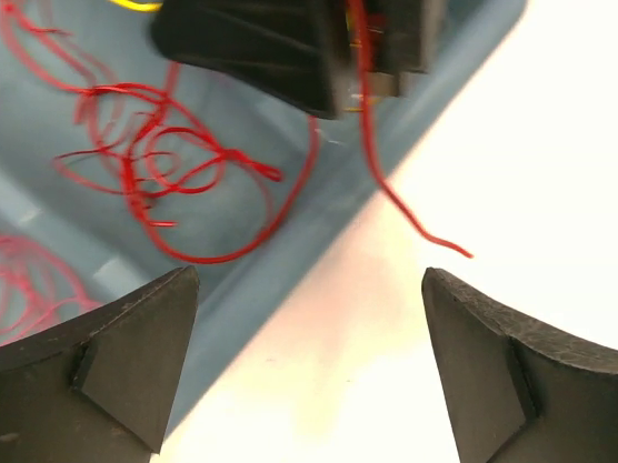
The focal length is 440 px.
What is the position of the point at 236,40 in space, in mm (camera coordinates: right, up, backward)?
(-23, 60, -137)

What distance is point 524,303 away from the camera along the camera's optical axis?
0.290 m

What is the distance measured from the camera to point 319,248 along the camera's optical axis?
0.630 ft

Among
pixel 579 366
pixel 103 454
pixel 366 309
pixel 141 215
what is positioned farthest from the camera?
pixel 366 309

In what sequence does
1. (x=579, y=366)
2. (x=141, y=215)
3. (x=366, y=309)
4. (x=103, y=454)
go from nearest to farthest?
1. (x=579, y=366)
2. (x=103, y=454)
3. (x=141, y=215)
4. (x=366, y=309)

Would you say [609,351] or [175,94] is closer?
[609,351]

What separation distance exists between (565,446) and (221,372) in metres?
0.143

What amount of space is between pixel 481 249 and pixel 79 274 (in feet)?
0.795

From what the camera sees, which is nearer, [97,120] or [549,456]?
[549,456]

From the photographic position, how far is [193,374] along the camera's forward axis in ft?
0.583

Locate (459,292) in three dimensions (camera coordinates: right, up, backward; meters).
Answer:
(0.041, -0.017, -0.116)

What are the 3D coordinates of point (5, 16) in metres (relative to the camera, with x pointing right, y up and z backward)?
(-0.185, 0.132, -0.270)

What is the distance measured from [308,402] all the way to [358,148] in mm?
161

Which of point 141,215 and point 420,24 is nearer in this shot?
point 420,24

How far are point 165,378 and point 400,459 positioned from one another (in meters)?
0.203

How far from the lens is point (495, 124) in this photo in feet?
0.996

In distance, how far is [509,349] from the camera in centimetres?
8.2

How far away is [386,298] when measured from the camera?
0.282 metres

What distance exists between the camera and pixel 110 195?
25.5cm

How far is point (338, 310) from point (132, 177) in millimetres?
150

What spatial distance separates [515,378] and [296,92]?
0.329 ft

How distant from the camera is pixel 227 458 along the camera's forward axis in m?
0.260

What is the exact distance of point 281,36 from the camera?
0.407 feet
